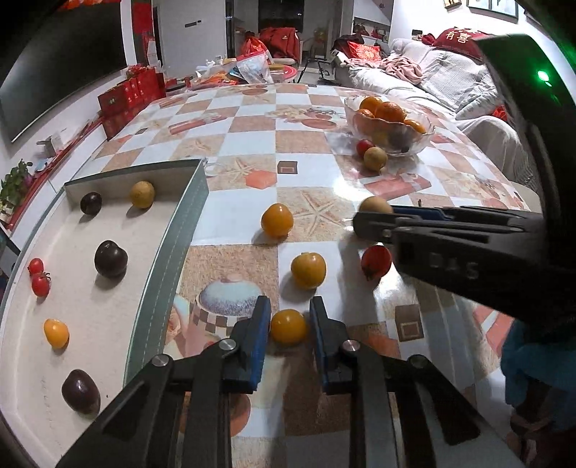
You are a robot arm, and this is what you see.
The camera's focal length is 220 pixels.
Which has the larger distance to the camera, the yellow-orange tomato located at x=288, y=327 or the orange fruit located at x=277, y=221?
orange fruit
